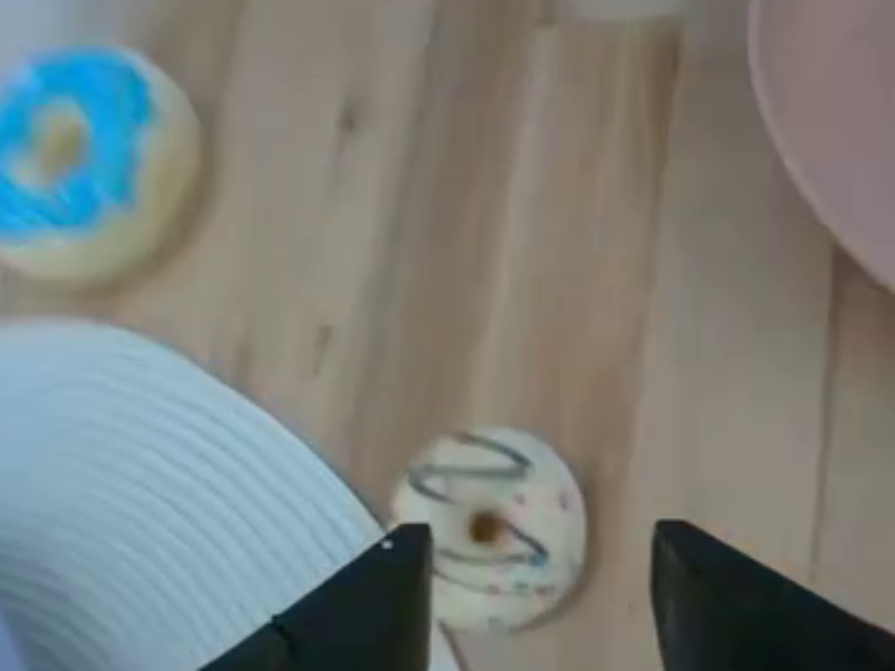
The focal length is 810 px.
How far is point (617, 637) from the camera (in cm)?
18.9
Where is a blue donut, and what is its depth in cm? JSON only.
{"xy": [88, 78], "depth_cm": 25.3}
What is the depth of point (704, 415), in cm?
19.6
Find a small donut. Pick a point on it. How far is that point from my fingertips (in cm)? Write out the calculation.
Where the fingertips would meet: at (549, 563), depth ~ 11.0 cm
Small donut: at (487, 490), depth ~ 19.0 cm
Ahead = object depth - fingertip depth = 19.0 - 11.0 = 8.0 cm
Right of the fingertips ~ -0.7 cm
Down from the fingertips ~ -0.3 cm
Total distance = sqrt(ahead**2 + right**2 + down**2) = sqrt(8.0**2 + (-0.7)**2 + (-0.3)**2) = 8.0 cm
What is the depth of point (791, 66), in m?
0.192
